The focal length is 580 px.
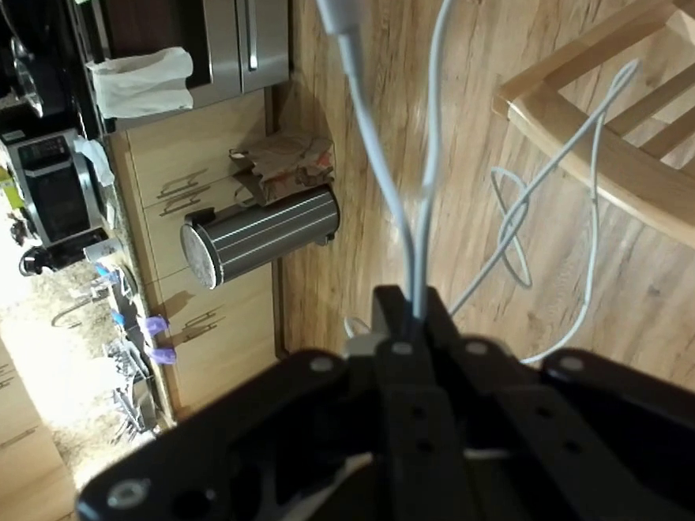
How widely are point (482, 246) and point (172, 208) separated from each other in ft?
4.285

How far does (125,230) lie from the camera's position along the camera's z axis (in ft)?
7.786

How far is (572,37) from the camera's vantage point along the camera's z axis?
1540 millimetres

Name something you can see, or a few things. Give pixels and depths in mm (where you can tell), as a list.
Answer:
- drawers (227,350): 3250 mm
- plug (338,10): 143 mm
- cable (433,128)

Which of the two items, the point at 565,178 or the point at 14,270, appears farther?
the point at 14,270

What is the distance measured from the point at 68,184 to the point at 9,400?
1220 mm

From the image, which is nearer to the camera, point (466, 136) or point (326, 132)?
point (466, 136)

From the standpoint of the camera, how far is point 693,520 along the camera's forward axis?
0.246 feet

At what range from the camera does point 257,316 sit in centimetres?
329.5

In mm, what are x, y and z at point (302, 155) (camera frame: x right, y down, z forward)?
(-193, -437, 2422)

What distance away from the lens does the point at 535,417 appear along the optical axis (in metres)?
0.099

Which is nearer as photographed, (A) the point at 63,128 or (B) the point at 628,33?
(B) the point at 628,33

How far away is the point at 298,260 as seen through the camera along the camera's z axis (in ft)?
10.226

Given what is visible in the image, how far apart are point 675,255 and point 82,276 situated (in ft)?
8.439

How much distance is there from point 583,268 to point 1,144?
204.9 cm

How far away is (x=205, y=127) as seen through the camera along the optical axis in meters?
2.371

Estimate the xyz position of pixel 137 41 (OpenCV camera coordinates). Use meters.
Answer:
(-0.712, -0.740, 1.923)

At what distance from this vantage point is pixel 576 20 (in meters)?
1.520
